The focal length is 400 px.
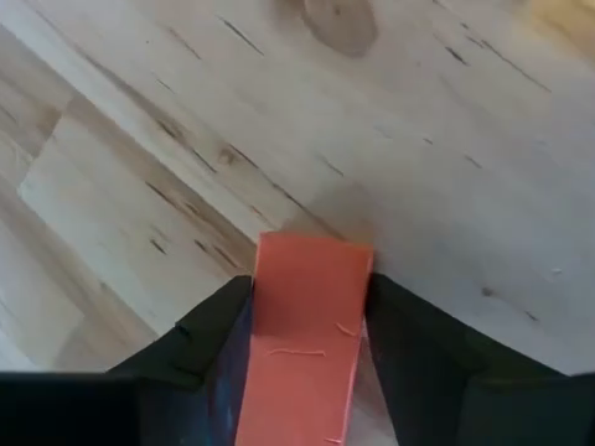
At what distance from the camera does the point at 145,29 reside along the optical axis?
10.4 cm

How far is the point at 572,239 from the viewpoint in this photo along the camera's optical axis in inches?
3.52

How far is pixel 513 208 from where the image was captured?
0.299 ft

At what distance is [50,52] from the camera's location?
4.30 inches

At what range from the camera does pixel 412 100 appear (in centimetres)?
9.4

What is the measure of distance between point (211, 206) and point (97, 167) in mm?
35

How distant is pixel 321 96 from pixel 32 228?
0.296ft

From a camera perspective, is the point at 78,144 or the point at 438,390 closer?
the point at 438,390

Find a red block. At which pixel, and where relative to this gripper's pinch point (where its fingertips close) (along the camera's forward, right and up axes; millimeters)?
[301, 327], offset (-12, -3, -5)

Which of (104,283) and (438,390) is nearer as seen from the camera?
(438,390)

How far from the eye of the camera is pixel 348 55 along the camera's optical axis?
96 millimetres

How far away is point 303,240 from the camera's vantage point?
3.79 inches

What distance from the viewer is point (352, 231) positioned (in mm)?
97

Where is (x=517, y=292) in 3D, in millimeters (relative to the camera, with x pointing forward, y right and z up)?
(92, 49, -16)

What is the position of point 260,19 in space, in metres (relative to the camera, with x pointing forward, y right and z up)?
(0.099, -0.009, 0.050)
